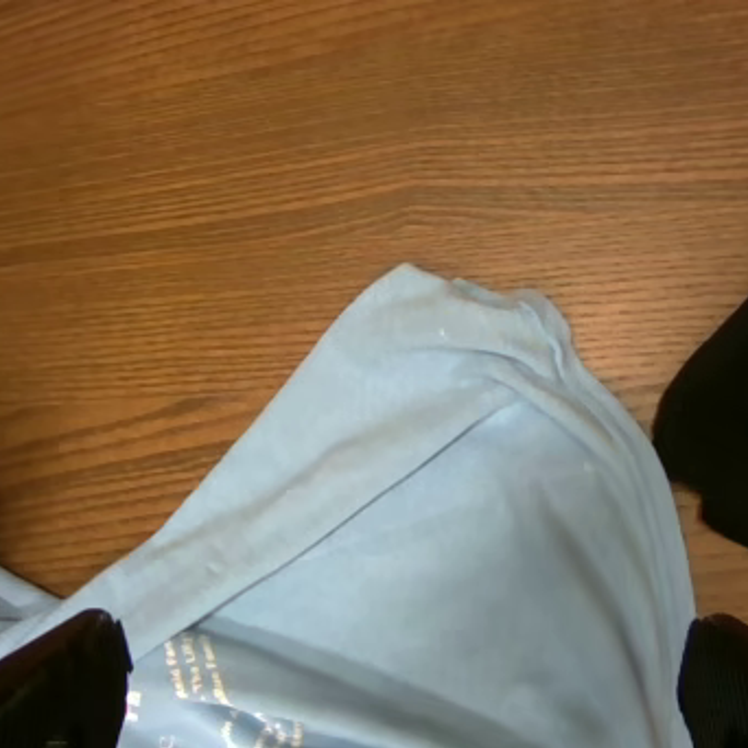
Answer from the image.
If the end effector travels 50 centimeters straight along where it's pointed, does it stop short of the grey garment @ [412, 571]? Answer in JSON. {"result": false}
Sideways adjustment for the grey garment @ [412, 571]? [centimetres] Answer in JSON. Positive means right. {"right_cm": 0.3}
